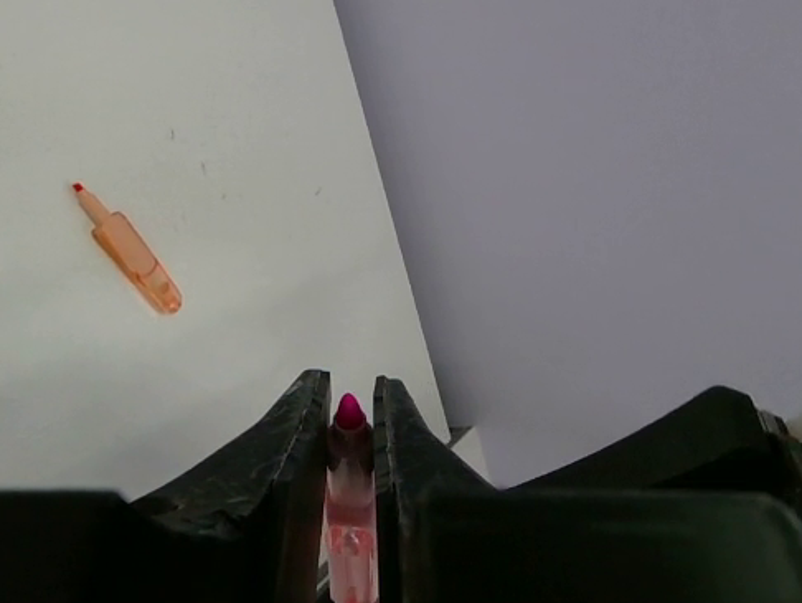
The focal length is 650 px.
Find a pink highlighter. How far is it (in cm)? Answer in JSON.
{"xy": [349, 491], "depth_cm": 14.6}
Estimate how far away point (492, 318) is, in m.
0.790
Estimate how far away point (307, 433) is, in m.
0.109
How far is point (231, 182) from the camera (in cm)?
56.9
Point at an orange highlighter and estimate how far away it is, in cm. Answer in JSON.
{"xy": [114, 232], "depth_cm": 45.7}
